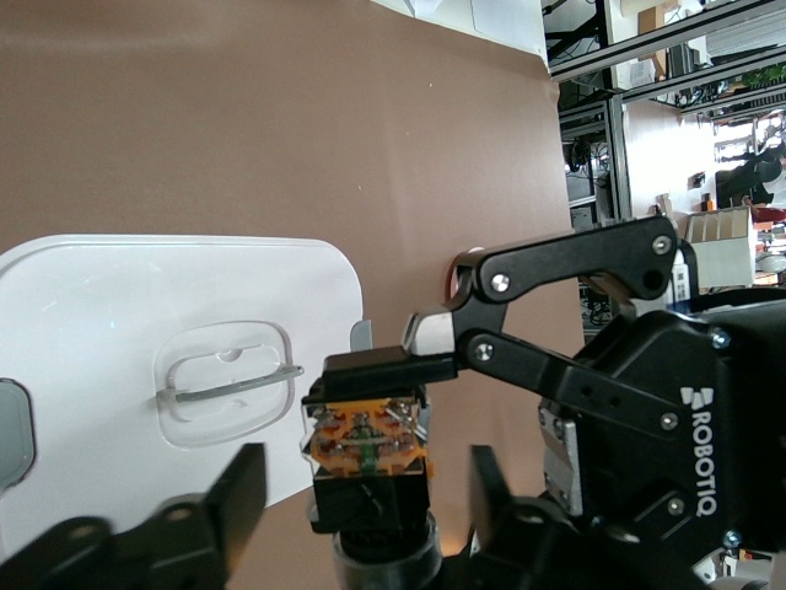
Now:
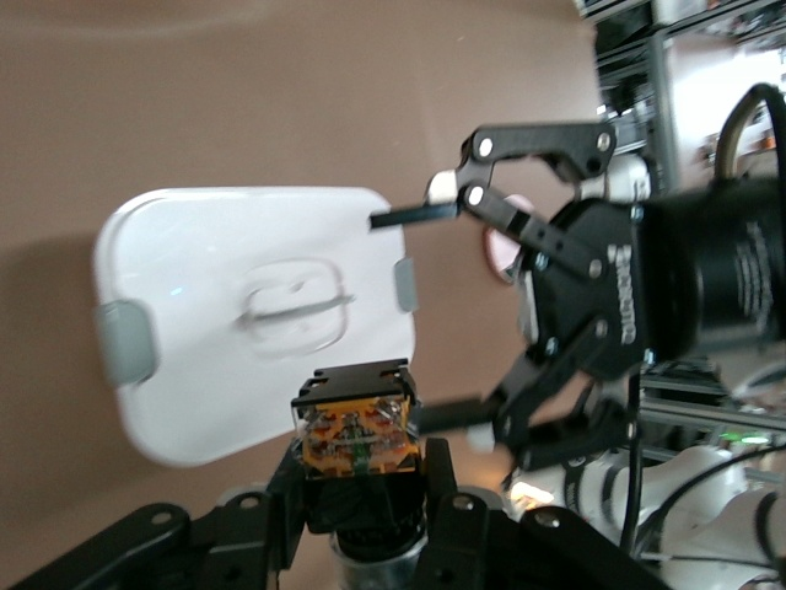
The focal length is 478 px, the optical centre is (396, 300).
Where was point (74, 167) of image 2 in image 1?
out of view
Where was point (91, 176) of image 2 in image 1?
out of view
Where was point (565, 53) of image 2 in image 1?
[531, 108]
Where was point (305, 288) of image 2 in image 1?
[243, 356]
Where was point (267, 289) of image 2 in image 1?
[195, 358]
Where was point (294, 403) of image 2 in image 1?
moved
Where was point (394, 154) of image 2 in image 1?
[357, 199]
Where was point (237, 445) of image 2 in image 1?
hidden
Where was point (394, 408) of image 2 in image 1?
moved
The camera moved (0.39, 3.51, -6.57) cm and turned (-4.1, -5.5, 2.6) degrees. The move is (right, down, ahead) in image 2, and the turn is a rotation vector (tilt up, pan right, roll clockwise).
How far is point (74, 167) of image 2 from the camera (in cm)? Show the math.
Same point in image 1: out of view, so can't triangulate
Estimated depth ≈ 47.4 cm
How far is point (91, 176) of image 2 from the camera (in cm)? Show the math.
Same point in image 1: out of view, so can't triangulate
Estimated depth ≈ 48.5 cm
